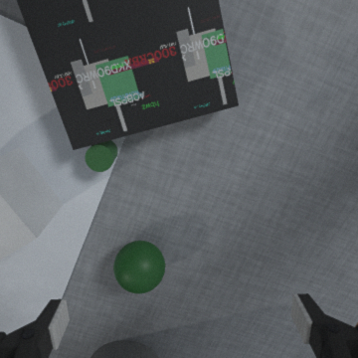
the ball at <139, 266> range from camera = 23.8 cm
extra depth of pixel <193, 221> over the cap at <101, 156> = 4.9 cm
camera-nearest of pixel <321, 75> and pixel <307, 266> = pixel <321, 75>
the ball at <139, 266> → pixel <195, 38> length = 16.6 cm
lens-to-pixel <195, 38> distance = 19.4 cm
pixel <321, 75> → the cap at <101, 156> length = 17.4 cm
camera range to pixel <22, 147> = 24.2 cm
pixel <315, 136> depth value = 25.1 cm
